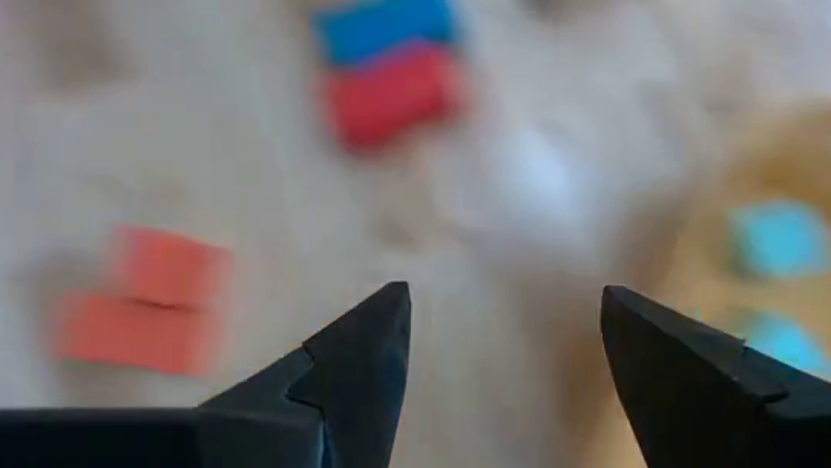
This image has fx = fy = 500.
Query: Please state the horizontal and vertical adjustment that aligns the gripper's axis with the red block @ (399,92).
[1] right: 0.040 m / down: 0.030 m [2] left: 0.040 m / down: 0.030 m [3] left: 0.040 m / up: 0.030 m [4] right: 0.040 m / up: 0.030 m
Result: 3
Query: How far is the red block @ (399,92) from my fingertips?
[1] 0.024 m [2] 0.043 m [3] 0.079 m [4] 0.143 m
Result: 4
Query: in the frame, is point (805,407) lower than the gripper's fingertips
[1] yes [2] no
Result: 1
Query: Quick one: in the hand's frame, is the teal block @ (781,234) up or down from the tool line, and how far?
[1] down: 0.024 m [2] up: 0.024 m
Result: 1
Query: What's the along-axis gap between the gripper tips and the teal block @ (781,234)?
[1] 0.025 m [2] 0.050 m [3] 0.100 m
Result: 3
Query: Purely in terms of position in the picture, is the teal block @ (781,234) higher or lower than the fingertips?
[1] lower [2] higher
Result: 2
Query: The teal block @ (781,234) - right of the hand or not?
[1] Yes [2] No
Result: 1
